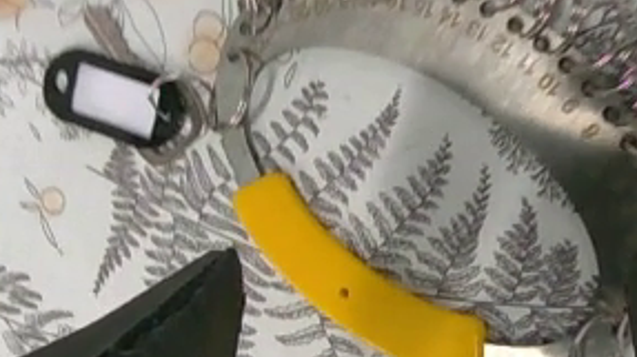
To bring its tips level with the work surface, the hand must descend 2.9 inches.
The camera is 8.5 inches above the work surface.
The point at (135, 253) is 0.0 inches above the work surface.
